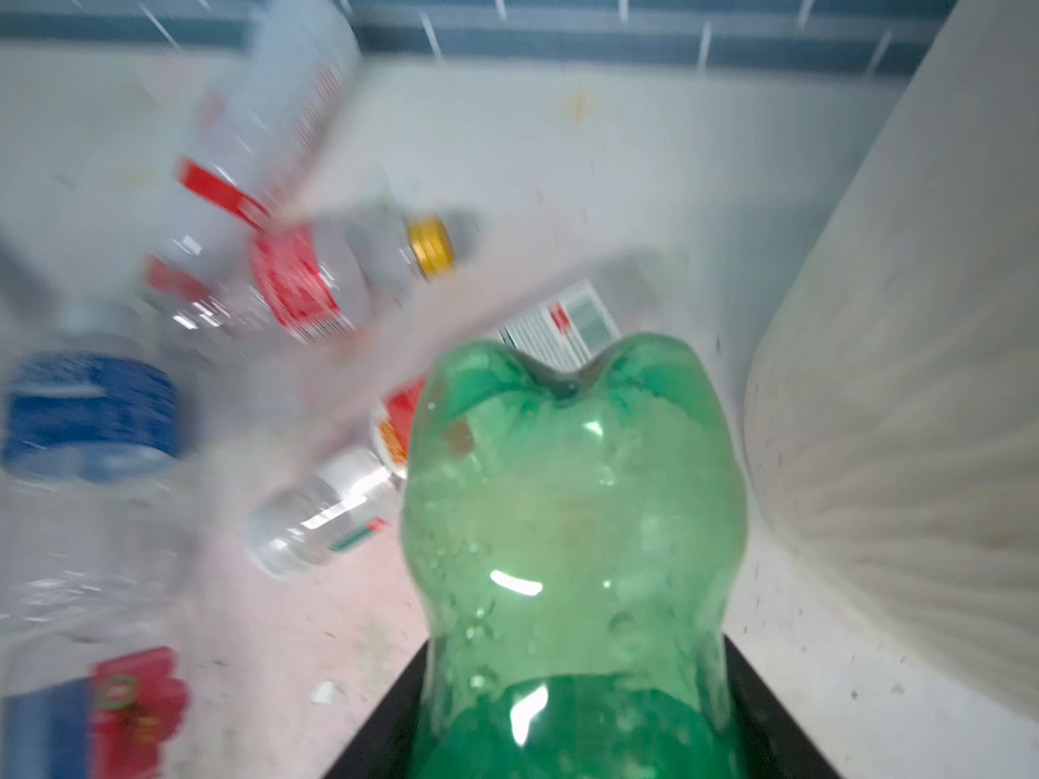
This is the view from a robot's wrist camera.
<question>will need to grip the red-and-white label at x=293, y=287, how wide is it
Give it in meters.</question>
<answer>Just about 0.032 m.</answer>
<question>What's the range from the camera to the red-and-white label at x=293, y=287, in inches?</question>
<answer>Looks like 8.9 in.</answer>
